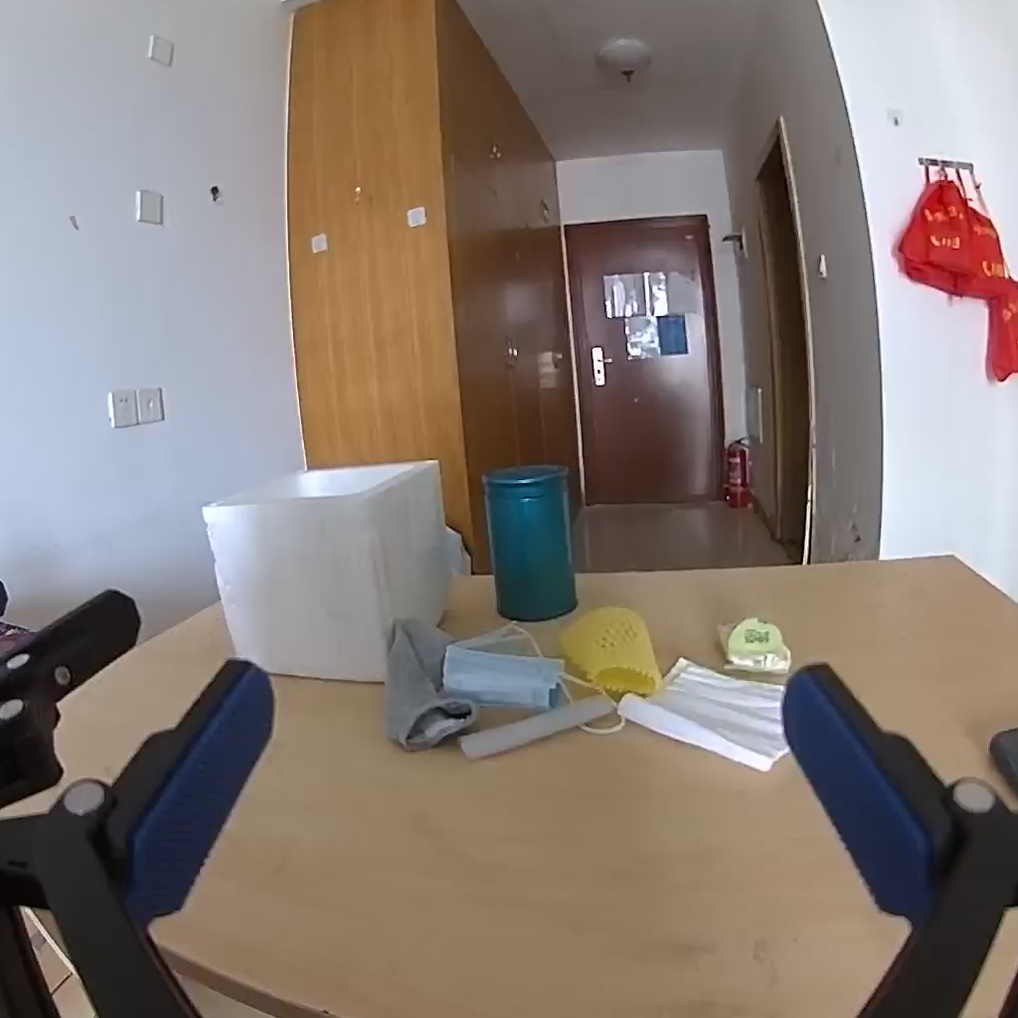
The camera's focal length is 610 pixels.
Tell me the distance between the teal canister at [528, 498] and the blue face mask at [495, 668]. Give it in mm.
205 mm.

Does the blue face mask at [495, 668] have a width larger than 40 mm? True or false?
True.

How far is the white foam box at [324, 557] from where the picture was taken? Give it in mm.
471 mm.

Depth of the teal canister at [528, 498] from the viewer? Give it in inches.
23 in.

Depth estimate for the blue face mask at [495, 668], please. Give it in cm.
42 cm.

